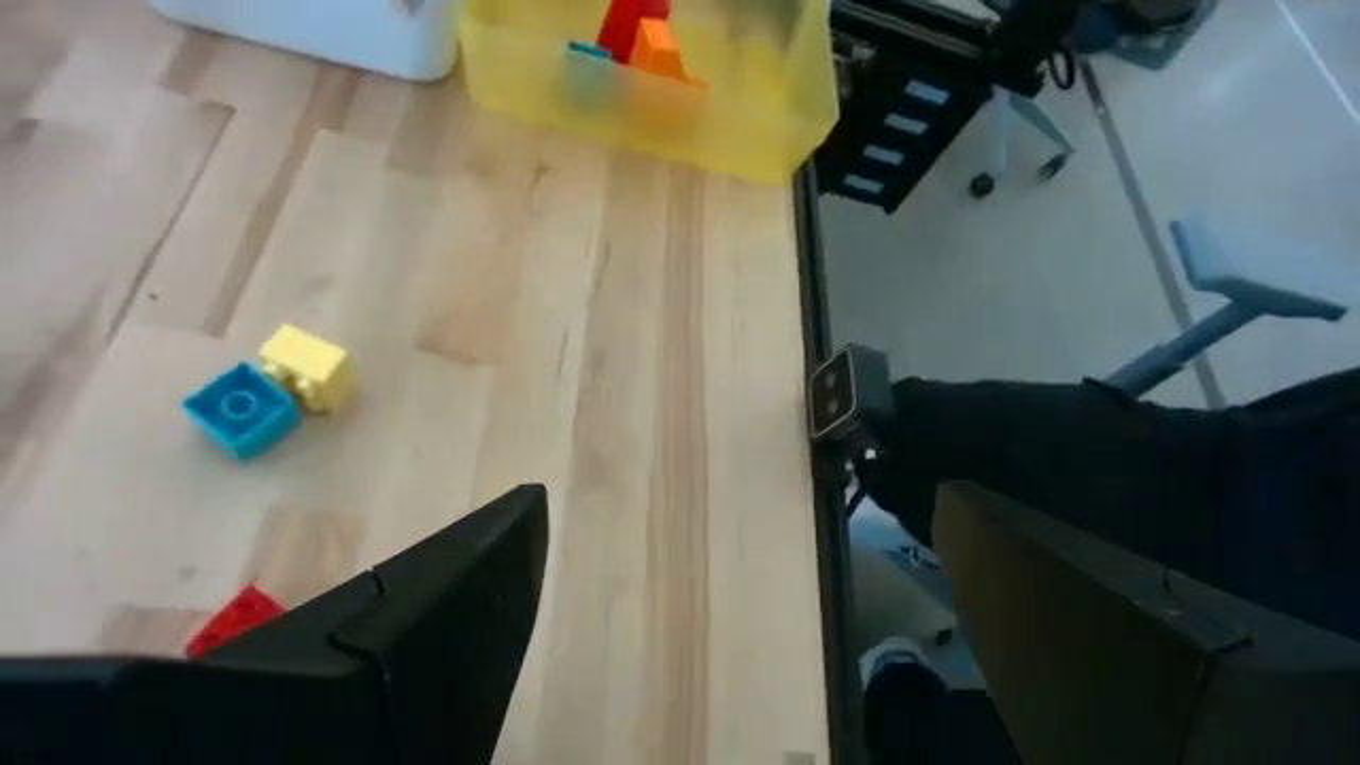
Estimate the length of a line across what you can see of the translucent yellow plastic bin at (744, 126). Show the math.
True size ≈ 24.9 cm
Edge pixels: (470, 91), (834, 91)
Apparent size = 834 - 470 = 364 px
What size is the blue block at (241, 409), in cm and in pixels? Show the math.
True size ≈ 3.8 cm
Edge pixels: (219, 376), (267, 447)
Apparent size = sqrt((267 - 219)^2 + (447 - 376)^2) = 86 px
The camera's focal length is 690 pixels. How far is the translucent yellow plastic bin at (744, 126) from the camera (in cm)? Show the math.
Distance = focal length * true size / apparent size = 690 * 24.9 / 364 = 47.2 cm
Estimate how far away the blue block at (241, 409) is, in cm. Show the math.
Distance = focal length * true size / apparent size = 690 * 3.8 / 86 = 30.5 cm
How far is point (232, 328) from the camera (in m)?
0.341
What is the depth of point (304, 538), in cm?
30.6
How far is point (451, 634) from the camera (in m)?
0.072
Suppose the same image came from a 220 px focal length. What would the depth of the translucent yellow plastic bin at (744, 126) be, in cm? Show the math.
Distance = focal length * true size / apparent size = 220 * 24.9 / 364 = 15.0 cm
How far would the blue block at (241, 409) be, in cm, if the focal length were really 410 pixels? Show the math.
Distance = focal length * true size / apparent size = 410 * 3.8 / 86 = 18.1 cm
